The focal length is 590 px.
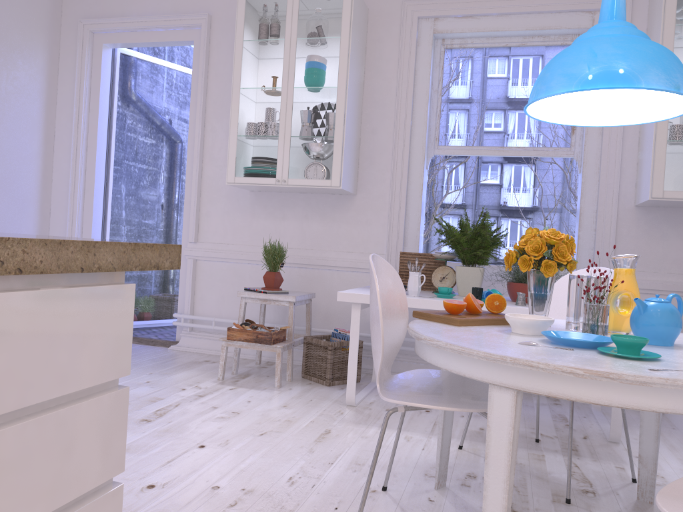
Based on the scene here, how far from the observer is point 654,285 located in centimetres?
364

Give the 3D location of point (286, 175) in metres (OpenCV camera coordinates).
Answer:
(-0.36, -0.53, 3.90)

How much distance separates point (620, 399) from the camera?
127 cm

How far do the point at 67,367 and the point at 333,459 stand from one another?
1.75 metres

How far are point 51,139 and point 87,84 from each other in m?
0.55

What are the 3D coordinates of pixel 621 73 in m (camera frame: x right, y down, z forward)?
(0.89, -0.58, 1.87)

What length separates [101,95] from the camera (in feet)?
15.9

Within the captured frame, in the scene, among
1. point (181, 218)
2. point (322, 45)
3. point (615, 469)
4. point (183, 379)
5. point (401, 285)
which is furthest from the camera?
point (181, 218)

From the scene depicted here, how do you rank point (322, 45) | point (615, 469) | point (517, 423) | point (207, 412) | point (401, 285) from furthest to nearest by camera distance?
point (322, 45) → point (207, 412) → point (615, 469) → point (401, 285) → point (517, 423)

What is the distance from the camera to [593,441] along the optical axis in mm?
2852

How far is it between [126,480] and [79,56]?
12.7 ft

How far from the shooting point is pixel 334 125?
12.5ft

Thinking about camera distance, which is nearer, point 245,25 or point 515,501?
point 515,501

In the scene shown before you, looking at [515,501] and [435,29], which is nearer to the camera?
[515,501]

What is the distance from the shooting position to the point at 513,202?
7.10 metres

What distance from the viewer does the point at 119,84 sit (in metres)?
5.04

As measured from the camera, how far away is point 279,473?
221 cm

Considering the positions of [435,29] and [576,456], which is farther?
[435,29]

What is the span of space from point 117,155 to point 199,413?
9.75 ft

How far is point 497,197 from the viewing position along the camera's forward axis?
716cm

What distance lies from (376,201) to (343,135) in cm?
57

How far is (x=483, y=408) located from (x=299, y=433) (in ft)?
4.25

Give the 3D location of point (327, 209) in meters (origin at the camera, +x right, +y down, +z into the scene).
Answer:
(-0.10, -0.34, 4.24)
